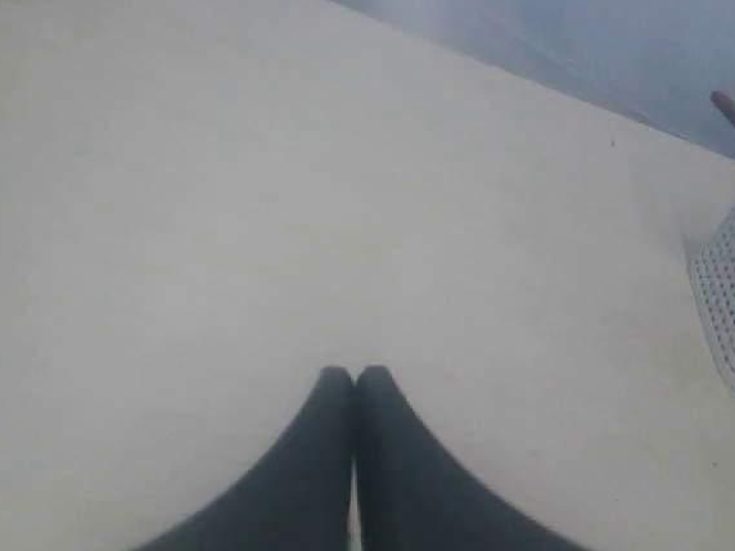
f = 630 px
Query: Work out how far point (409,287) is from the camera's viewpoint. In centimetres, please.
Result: 37
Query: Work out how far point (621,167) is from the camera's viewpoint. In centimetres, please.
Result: 58
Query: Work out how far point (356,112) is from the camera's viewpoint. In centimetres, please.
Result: 50
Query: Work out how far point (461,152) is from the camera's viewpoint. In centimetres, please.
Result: 50
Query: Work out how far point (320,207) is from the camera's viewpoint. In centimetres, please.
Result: 39
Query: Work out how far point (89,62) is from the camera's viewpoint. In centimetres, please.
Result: 43
